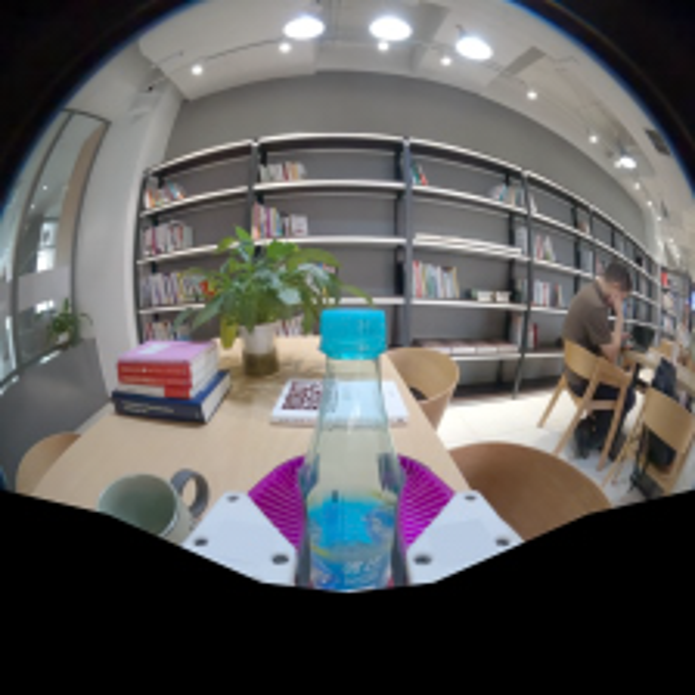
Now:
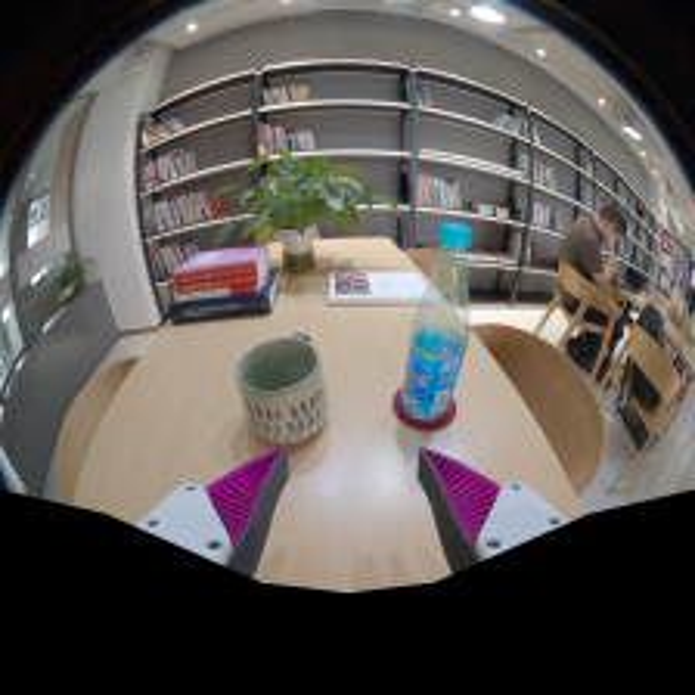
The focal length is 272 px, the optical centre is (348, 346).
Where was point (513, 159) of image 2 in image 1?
[511, 236]
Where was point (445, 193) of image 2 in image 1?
[441, 282]
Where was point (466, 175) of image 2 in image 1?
[464, 260]
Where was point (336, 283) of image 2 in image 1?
[288, 395]
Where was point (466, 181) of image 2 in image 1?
[464, 266]
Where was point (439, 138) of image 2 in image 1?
[435, 221]
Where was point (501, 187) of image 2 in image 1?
[500, 269]
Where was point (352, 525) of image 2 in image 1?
out of view
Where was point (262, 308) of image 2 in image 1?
[194, 417]
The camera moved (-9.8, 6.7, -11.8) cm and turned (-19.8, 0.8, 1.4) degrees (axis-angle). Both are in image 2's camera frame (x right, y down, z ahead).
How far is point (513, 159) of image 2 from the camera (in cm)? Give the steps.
Same point in image 1: (511, 236)
Lens distortion: too large to triangulate
Depth by eye ≈ 166.2 cm
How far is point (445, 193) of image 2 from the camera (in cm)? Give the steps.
Same point in image 1: (441, 282)
Lens distortion: too large to triangulate
Depth by eye ≈ 178.0 cm
